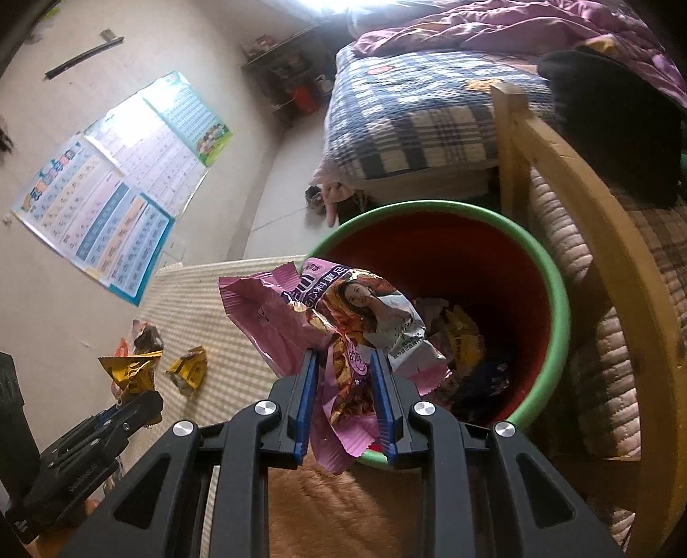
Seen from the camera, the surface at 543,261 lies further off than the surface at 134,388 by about 3.0 centimeters.
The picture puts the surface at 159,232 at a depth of 83.6 centimeters.
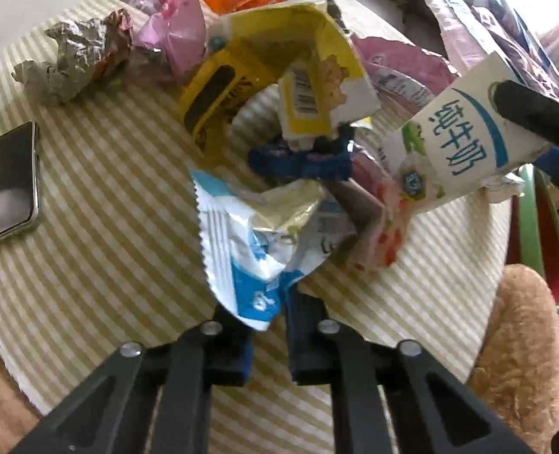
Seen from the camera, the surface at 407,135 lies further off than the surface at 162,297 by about 2.1 centimeters.
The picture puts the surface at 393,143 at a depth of 15.4 centimeters.
